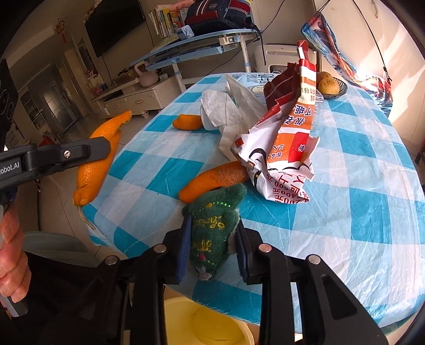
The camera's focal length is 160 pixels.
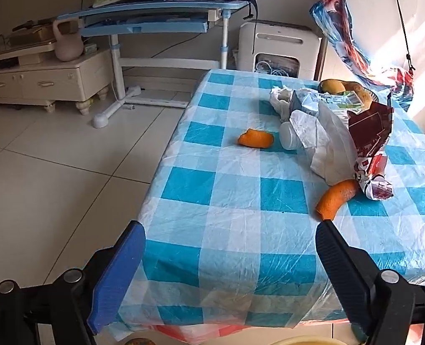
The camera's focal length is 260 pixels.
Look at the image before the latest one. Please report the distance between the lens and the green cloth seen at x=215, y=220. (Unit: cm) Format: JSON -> {"value_cm": 10.3}
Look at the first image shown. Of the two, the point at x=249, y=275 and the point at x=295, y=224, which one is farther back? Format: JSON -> {"value": "point at x=295, y=224"}
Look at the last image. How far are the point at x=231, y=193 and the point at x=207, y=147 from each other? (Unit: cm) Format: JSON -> {"value_cm": 9.3}
